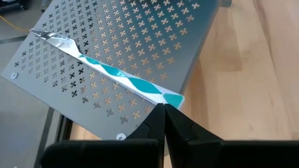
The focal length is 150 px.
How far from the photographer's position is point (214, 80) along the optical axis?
269 mm

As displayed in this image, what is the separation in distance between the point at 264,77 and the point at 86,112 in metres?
0.275

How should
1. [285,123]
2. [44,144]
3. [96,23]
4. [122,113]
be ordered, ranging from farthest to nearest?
[44,144]
[285,123]
[96,23]
[122,113]

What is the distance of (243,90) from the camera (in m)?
0.251

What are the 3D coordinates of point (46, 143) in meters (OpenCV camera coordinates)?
(-0.911, 0.507, 1.312)

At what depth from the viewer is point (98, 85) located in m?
0.147

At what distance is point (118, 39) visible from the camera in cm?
15.9

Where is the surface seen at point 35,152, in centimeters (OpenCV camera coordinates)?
(-101.3, 59.5, 131.5)

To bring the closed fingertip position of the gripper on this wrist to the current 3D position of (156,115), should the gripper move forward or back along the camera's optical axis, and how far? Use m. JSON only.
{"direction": "back", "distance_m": 0.025}

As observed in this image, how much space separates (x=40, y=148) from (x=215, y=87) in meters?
1.608

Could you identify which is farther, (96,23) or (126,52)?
(96,23)

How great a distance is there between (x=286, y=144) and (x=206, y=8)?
0.139 metres

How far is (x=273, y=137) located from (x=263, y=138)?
0.013 metres

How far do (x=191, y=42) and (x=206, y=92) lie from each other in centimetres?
15.3

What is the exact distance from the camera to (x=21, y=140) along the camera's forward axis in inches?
55.37

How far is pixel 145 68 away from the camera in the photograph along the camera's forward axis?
0.456 ft

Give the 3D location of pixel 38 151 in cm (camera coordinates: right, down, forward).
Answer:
(-98.7, 57.8, 131.4)

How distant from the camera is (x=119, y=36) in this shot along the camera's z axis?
0.161 m

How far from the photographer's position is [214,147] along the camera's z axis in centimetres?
3.9

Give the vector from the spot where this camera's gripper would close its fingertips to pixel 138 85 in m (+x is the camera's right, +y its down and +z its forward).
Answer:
(-0.021, -0.019, 0.026)

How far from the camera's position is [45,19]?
206 mm

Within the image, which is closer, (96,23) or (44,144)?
(96,23)

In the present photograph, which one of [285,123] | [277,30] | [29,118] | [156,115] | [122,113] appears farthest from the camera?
[29,118]

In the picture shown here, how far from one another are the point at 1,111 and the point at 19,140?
1.533 feet

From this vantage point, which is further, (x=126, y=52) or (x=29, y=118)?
(x=29, y=118)

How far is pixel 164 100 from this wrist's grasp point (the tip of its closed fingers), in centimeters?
1.5

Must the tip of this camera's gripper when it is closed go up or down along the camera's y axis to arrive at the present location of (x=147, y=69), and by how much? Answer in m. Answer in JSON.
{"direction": "up", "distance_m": 0.033}
